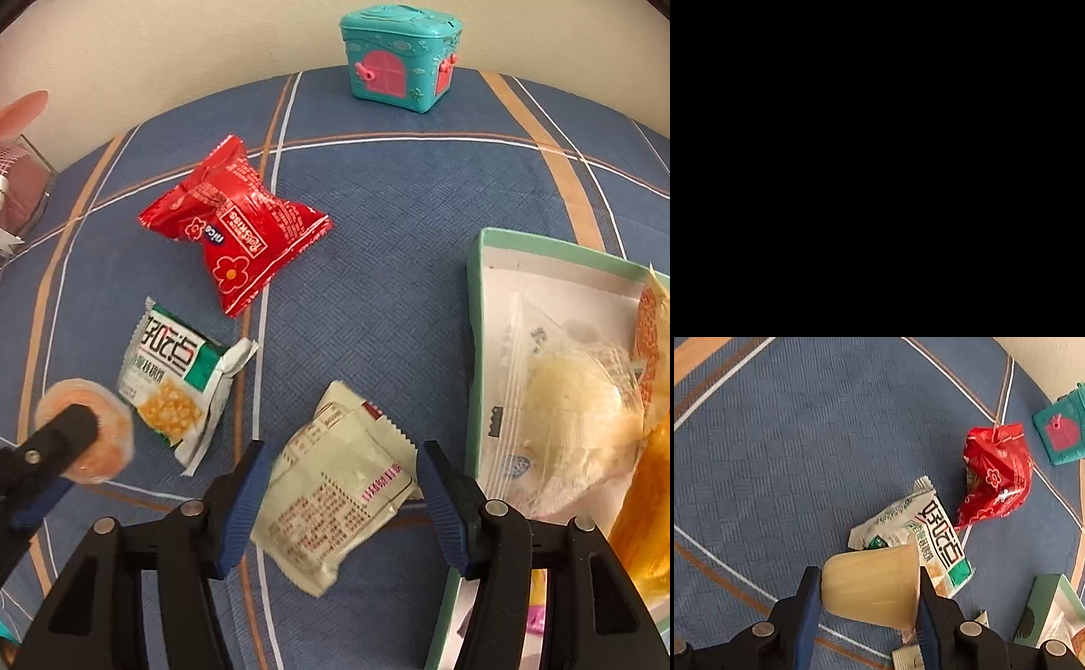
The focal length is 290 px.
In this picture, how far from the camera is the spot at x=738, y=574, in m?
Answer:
0.133 metres
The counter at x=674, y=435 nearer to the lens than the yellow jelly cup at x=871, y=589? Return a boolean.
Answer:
false
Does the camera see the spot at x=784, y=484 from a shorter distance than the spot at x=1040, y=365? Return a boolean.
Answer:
true
